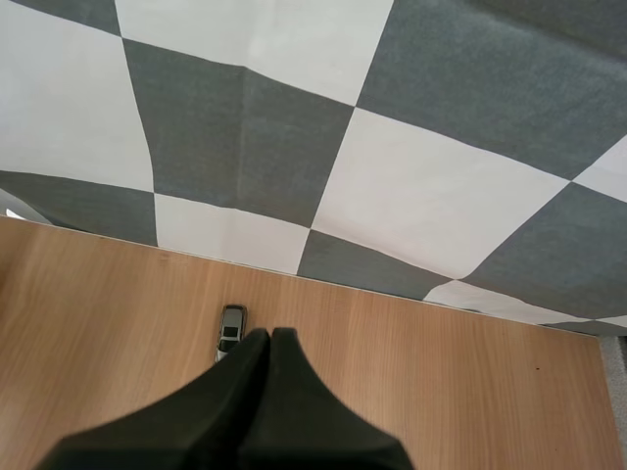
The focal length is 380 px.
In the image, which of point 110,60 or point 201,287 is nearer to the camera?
point 110,60

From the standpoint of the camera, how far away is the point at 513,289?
0.38 meters

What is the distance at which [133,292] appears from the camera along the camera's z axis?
398mm

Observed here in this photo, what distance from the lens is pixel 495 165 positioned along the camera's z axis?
26.4cm

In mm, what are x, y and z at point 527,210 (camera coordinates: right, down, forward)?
(162, -22, 289)

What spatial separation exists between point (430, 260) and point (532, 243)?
91 mm

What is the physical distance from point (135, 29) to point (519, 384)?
1.657 ft

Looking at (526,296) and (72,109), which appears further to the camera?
(526,296)

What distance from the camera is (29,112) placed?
30.1 cm

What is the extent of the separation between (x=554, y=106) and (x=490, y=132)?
0.04m

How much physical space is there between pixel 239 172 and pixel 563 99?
23.8 cm

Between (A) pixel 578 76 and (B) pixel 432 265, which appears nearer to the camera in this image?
(A) pixel 578 76

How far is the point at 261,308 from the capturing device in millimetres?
418

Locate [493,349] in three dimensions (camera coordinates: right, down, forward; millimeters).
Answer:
(212, 132, 452)

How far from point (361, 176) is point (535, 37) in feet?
0.47

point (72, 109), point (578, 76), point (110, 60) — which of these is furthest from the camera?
point (72, 109)

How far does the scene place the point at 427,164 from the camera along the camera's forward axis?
27.8 centimetres

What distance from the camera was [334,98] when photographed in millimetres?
251

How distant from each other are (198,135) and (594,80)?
0.861 ft

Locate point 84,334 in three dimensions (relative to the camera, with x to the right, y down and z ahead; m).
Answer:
(-0.228, 0.094, 0.372)

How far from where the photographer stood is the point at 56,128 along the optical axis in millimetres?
312

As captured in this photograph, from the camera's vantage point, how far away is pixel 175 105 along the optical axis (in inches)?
10.98

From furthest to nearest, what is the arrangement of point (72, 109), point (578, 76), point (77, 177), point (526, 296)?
point (526, 296), point (77, 177), point (72, 109), point (578, 76)
